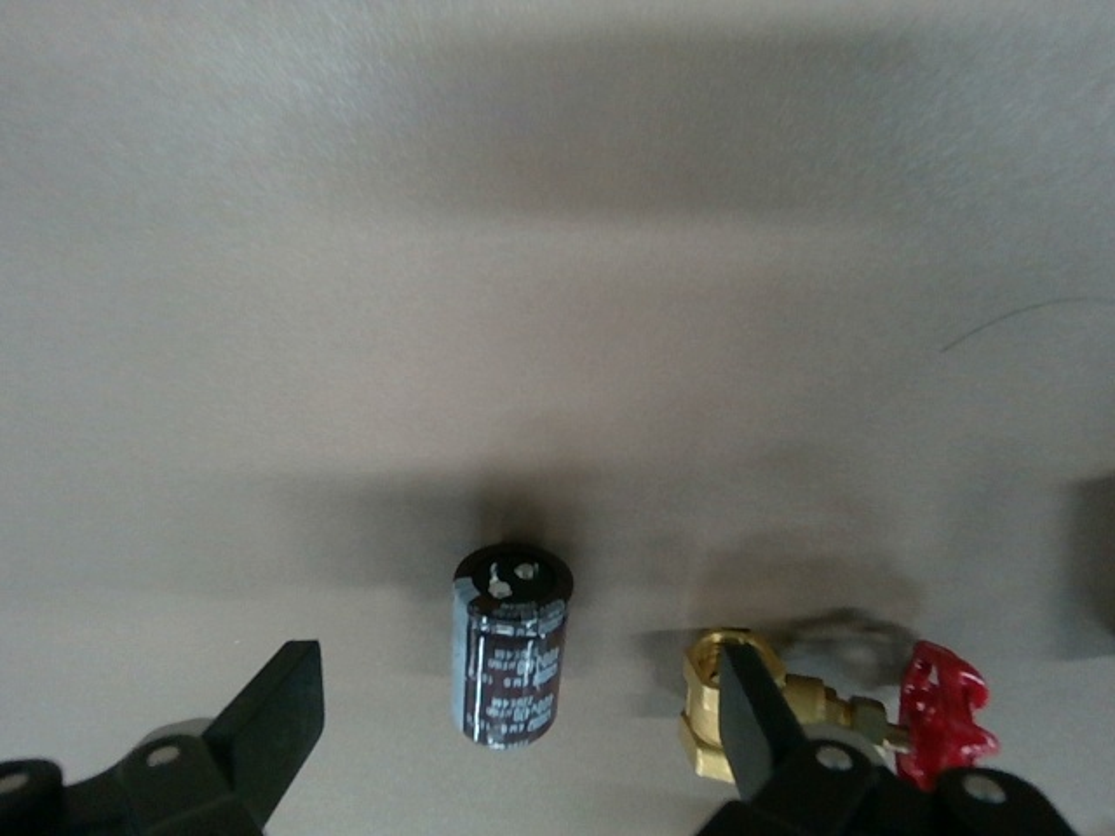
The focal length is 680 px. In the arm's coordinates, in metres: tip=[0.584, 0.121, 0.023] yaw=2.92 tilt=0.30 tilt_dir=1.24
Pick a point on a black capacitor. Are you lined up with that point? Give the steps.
Black capacitor: at (513, 647)
Going straight down, the gripper lands at: (521, 674)
Error right in the picture ≈ -0.002 m
Error up in the picture ≈ 0.009 m
Picture right, in the arm's axes = (cos(yaw), sin(yaw)) = (cos(2.92), sin(2.92)) = (-0.976, 0.220)
Picture up, in the arm's axes = (-sin(yaw), cos(yaw)) = (-0.220, -0.976)
Move = error right × picture right + error up × picture up = -0.002 × (-0.976, 0.220) + 0.009 × (-0.220, -0.976) = (0.000, -0.009) m
Target = tip + move = (0.584, 0.121) + (0.000, -0.009) = (0.584, 0.112) m
Distance to move = √(0.000² + (-0.009)²) = 0.009 m
Lined up (within 0.02 m)? 0.009 < 0.02, so yes
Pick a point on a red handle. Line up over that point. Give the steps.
Red handle: at (943, 711)
Going straight down, the gripper lands at: (521, 674)
Error right in the picture ≈ 0.102 m
Error up in the picture ≈ -0.006 m
Picture right, in the arm's axes = (cos(yaw), sin(yaw)) = (cos(2.92), sin(2.92)) = (-0.976, 0.220)
Picture up, in the arm's axes = (-sin(yaw), cos(yaw)) = (-0.220, -0.976)
Move = error right × picture right + error up × picture up = 0.102 × (-0.976, 0.220) + (-0.006) × (-0.220, -0.976) = (-0.098, 0.028) m
Target = tip + move = (0.584, 0.121) + (-0.098, 0.028) = (0.486, 0.149) m
Distance to move = √((-0.098)² + 0.028²) = 0.102 m
Already lined up (within 0.02 m)? 0.102 ≥ 0.02, so no
